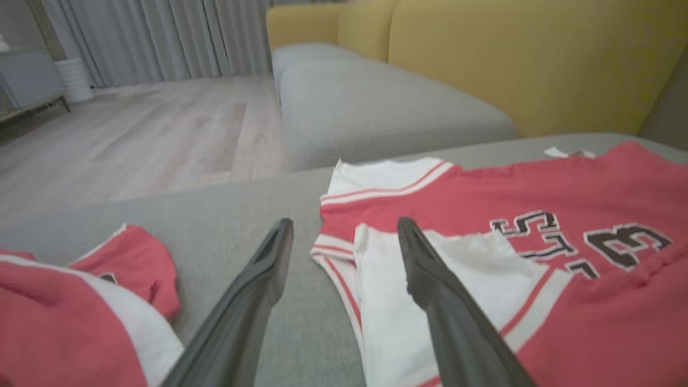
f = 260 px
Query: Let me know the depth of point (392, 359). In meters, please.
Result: 0.15 m.
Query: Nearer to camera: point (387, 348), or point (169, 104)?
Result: Point (387, 348).
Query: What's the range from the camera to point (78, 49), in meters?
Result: 2.54 m.
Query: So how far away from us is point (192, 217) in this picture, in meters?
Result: 0.27 m.
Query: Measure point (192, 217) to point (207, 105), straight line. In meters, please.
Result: 2.11 m.
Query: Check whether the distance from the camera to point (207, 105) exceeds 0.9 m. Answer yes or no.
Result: Yes.
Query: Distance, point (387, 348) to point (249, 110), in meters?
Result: 2.01 m.
